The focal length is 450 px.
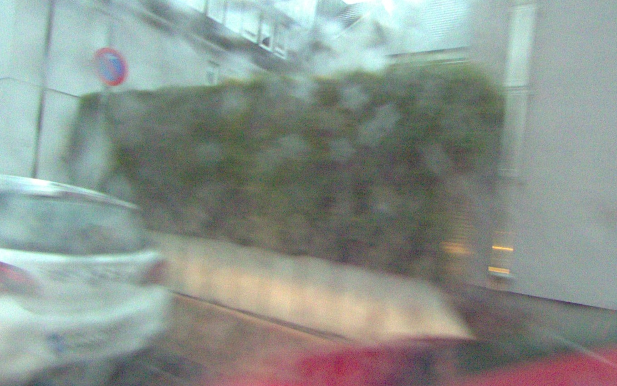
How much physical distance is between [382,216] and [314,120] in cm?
126

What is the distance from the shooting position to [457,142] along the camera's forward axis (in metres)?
4.14

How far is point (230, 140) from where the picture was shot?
5588 millimetres

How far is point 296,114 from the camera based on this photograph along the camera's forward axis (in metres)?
5.04

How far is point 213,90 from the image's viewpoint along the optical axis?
231 inches

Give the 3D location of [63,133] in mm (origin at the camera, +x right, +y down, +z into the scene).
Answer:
(-6386, -1478, 12121)

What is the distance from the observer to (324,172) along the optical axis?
4.81 m

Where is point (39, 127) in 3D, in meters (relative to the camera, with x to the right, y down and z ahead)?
(-6.65, -1.55, 11.57)

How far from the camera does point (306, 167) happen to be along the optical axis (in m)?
4.97

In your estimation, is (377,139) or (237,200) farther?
(237,200)

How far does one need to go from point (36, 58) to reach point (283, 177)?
948 cm

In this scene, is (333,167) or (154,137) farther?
(154,137)

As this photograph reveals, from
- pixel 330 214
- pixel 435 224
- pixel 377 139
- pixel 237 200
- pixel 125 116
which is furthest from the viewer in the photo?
pixel 125 116

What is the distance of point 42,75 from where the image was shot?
1165 cm

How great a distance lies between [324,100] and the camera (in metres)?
4.85

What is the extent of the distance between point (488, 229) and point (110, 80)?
606 cm

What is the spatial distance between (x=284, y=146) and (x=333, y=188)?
2.56 ft

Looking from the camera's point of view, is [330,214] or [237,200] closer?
[330,214]

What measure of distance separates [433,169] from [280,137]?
1.83 metres

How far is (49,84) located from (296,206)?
967cm

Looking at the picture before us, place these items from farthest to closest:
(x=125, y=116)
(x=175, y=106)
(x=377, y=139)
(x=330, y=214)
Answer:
(x=125, y=116)
(x=175, y=106)
(x=330, y=214)
(x=377, y=139)

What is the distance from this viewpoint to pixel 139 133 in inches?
263

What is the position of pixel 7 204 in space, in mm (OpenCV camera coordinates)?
(-2002, 78, 3093)
